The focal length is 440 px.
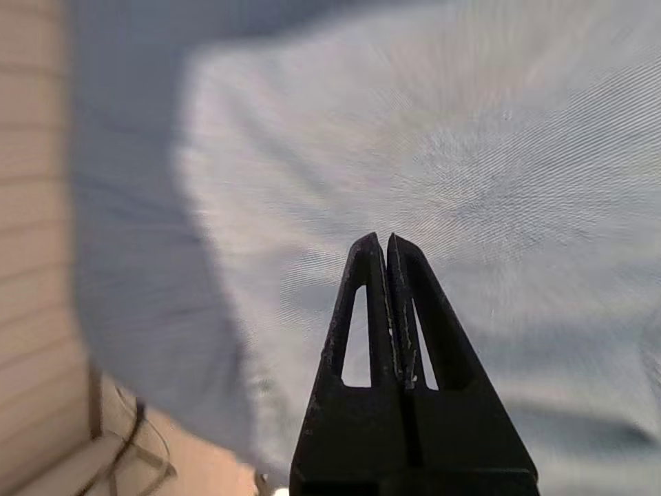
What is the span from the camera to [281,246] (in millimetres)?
280

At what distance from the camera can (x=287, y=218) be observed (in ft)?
0.886

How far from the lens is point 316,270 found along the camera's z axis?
26.9 cm

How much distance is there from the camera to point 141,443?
154.5 cm

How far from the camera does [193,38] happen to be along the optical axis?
28.3cm

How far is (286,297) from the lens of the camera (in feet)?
0.952

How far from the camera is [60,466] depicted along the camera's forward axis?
58.62 inches
